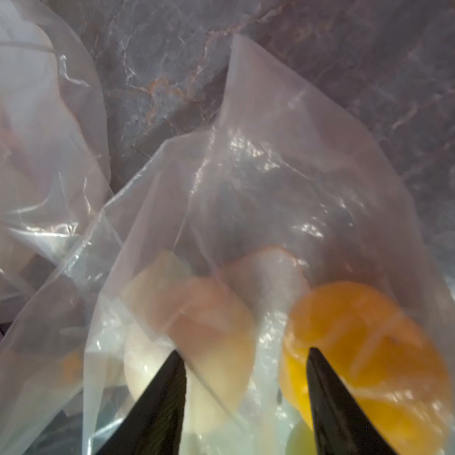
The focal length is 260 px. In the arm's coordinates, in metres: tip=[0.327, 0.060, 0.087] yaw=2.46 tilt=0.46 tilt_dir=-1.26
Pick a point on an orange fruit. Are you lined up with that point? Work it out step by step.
Orange fruit: pixel (379, 352)
Where the gripper would land: (293, 279)
Gap right in the image ≈ 0.045 m
Gap up in the image ≈ 0.002 m
Image right, in the arm's axes = (cos(yaw), sin(yaw)) = (cos(2.46), sin(2.46)) = (-0.777, 0.630)
Image up, in the arm's axes = (-sin(yaw), cos(yaw)) = (-0.630, -0.777)
Move = gap right × image right + gap up × image up = 0.045 × (-0.777, 0.630) + 0.002 × (-0.630, -0.777) = (-0.036, 0.027) m
Goal = tip + move = (0.327, 0.060) + (-0.036, 0.027) = (0.291, 0.087) m
Length of the move = √((-0.036)² + 0.027²) = 0.045 m
Lined up (within 0.02 m)? 0.045 ≥ 0.02, so no
